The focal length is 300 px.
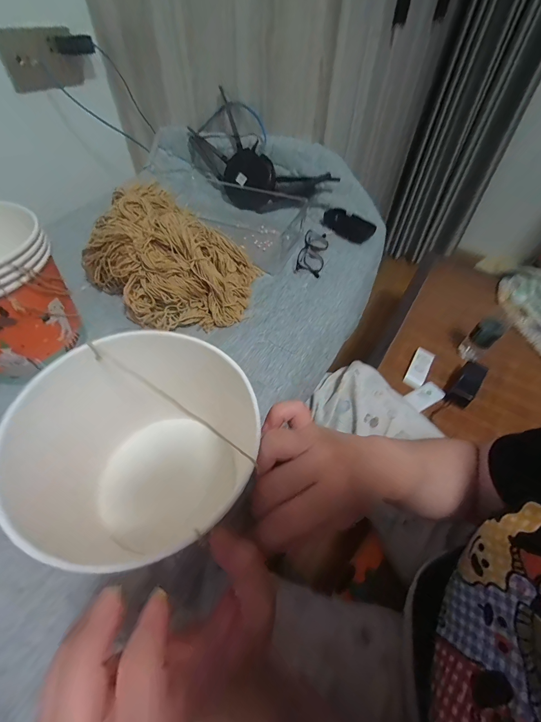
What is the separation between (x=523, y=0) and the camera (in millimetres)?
1179

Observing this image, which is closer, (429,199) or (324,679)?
(324,679)

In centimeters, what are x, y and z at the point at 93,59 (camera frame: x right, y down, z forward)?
(-42.6, -72.6, 72.7)

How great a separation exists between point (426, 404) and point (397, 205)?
1425 mm

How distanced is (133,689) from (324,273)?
0.523 m

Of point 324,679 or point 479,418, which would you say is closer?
point 324,679

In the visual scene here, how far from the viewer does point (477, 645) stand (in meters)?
0.263

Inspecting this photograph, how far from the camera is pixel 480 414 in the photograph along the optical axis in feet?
2.505

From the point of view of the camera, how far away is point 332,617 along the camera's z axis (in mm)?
395

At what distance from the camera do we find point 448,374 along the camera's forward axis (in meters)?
0.840

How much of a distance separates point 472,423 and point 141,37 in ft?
3.840

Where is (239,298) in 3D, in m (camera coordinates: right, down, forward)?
(-0.048, -0.097, 0.471)

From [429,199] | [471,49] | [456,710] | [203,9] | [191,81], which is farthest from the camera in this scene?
[429,199]

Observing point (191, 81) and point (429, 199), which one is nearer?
point (191, 81)

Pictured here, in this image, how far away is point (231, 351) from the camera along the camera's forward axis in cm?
40.9

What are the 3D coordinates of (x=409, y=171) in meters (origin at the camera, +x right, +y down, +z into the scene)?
(0.769, -1.052, 1.675)

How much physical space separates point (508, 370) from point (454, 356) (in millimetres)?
136

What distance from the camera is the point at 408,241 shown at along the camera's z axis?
6.286 ft

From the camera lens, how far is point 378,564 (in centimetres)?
50.5

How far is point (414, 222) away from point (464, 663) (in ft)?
6.797

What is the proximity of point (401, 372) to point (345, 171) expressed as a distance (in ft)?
1.772

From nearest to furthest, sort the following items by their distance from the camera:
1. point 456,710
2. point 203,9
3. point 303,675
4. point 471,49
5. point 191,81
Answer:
1. point 456,710
2. point 303,675
3. point 203,9
4. point 191,81
5. point 471,49

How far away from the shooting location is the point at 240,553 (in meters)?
0.177
